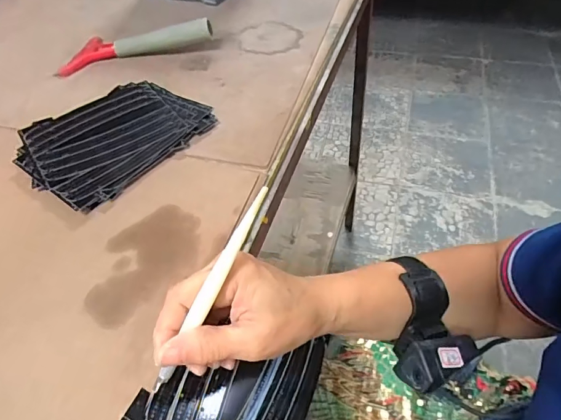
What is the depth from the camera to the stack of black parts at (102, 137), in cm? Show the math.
Opposite edges: (33, 188), (197, 102)
Real size across the view ≈ 21.2 cm
Apparent size = √((197 - 33)² + (188 - 102)²) = 185 px
Focal length ≈ 420 px
Distance = focal length × real size / apparent size = 420 × 21.2 / 185 = 48.1 cm
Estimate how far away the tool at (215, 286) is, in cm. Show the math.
Opposite edges: (260, 189), (163, 383)
Real size across the view ≈ 12.7 cm
Apparent size = √((260 - 163)² + (383 - 189)²) = 217 px
Distance = focal length × real size / apparent size = 420 × 12.7 / 217 = 24.6 cm
